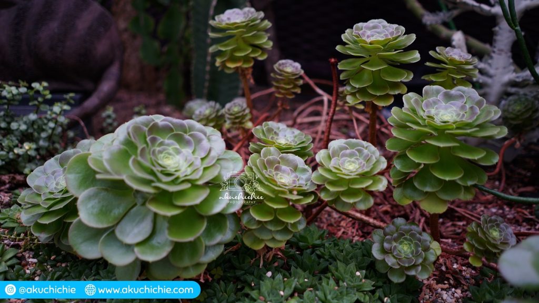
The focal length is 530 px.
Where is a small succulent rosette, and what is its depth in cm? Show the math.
Pixel: (155, 197)
Edges: (69, 230), (242, 165)
Size in pixels = sqrt((242 - 69)**2 + (230 - 165)**2) = 185 px
Real size ~ 19.0 cm
Depth = focal length * real size / size in pixels = 530 * 19.0 / 185 = 54.4 cm
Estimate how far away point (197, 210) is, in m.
0.540
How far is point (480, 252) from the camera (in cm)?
61.6
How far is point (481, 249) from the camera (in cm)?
61.5
